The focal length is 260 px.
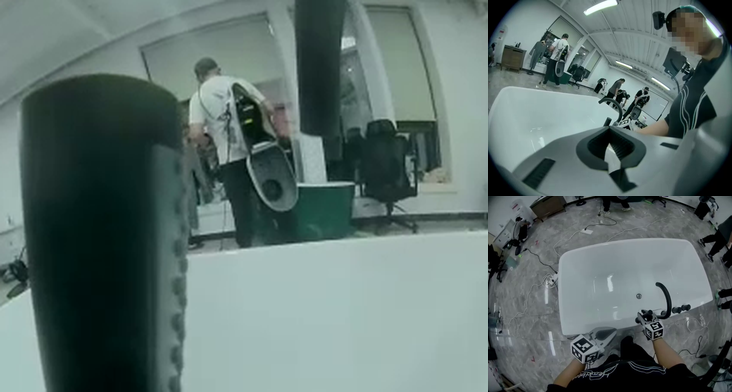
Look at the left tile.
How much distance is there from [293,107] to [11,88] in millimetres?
3460

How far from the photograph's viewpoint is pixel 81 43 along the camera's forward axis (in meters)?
2.642

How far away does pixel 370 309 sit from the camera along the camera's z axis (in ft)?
1.918

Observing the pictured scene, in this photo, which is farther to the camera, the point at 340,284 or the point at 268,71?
the point at 268,71

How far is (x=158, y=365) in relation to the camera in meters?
0.070

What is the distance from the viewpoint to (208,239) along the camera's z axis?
311.8 centimetres

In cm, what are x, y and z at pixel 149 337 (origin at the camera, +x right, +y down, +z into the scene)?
(-2.8, 4.4, 7.0)

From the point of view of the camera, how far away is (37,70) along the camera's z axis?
103.39 inches

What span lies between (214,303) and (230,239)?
251.5cm

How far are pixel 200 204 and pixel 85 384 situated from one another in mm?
3094

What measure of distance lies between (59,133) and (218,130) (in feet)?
6.033

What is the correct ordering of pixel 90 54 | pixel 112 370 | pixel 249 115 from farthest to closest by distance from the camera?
pixel 90 54 → pixel 249 115 → pixel 112 370

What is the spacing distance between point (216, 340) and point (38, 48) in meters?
3.528

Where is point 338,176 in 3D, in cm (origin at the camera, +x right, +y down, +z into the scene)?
(109.6, -24.3, 331.0)

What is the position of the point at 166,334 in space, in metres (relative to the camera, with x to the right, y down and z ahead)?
(-0.023, 0.045, 0.075)

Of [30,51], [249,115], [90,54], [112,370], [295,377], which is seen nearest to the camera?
[112,370]

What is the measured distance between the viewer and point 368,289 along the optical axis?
1.953 ft

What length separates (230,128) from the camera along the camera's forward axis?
185.1 centimetres

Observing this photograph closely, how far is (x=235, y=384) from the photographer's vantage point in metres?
0.534

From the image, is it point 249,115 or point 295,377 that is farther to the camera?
point 249,115

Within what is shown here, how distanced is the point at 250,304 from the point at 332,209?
2.064m

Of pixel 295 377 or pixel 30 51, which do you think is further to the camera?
pixel 30 51

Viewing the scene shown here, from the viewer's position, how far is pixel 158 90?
0.371 ft
